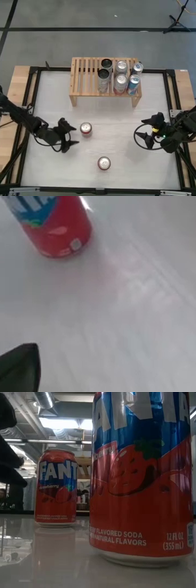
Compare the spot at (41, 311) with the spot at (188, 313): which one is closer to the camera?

spot at (188, 313)

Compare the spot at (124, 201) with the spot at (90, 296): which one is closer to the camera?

spot at (90, 296)

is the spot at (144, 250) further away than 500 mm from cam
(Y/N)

N

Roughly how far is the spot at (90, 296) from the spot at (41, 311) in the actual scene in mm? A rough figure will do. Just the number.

52

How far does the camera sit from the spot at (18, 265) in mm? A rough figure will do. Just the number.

422

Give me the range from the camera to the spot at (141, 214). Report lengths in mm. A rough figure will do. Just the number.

408

